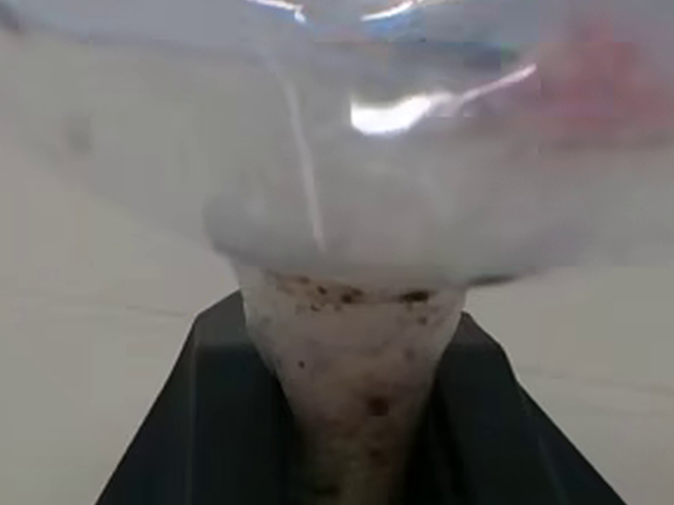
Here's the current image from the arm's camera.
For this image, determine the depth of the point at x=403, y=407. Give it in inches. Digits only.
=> 2.8
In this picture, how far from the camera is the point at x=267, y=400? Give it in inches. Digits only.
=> 2.7
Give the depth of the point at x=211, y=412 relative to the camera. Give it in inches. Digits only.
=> 2.6
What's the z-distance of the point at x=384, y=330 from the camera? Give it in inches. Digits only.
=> 2.6
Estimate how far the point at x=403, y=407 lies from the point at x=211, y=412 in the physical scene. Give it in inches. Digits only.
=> 0.6
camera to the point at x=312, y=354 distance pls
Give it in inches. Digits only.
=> 2.7
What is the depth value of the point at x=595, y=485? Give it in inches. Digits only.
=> 2.8
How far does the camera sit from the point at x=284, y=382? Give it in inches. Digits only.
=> 2.8
